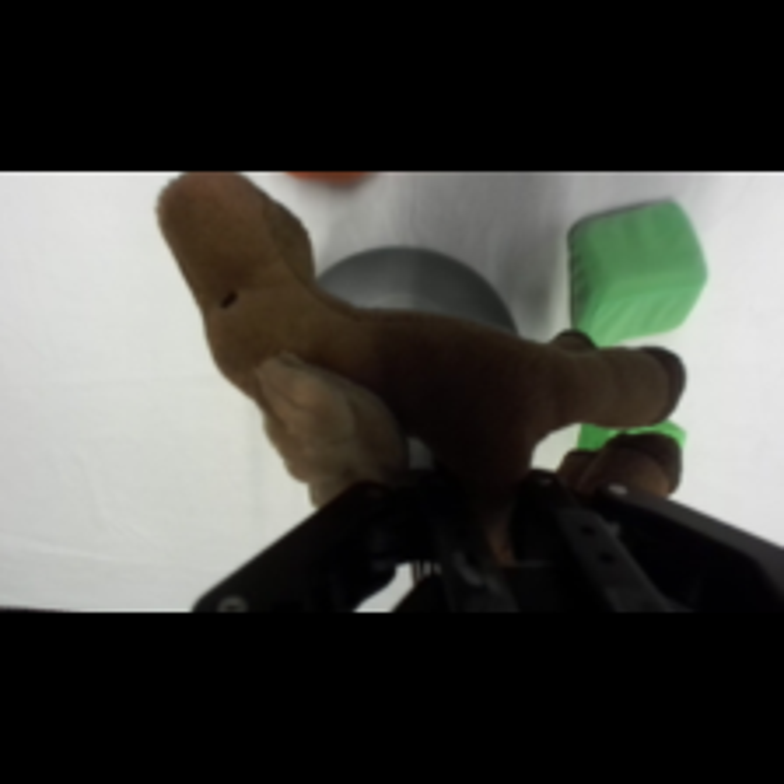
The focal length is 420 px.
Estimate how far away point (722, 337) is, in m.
0.340
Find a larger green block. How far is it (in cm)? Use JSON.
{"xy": [635, 274], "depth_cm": 28.8}
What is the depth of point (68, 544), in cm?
45.9
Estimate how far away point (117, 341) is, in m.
0.377
